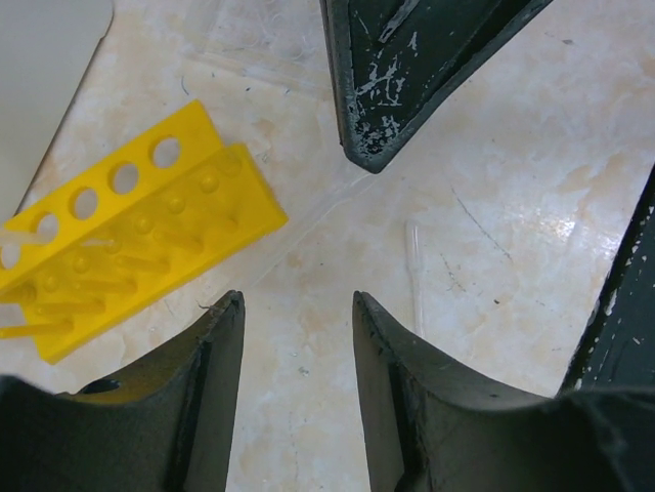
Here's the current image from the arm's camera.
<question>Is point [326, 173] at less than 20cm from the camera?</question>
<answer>No</answer>
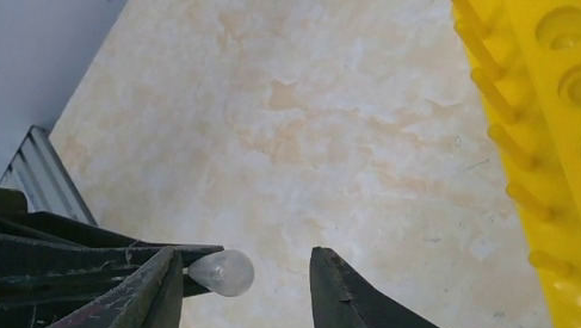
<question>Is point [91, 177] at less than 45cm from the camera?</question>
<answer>No</answer>
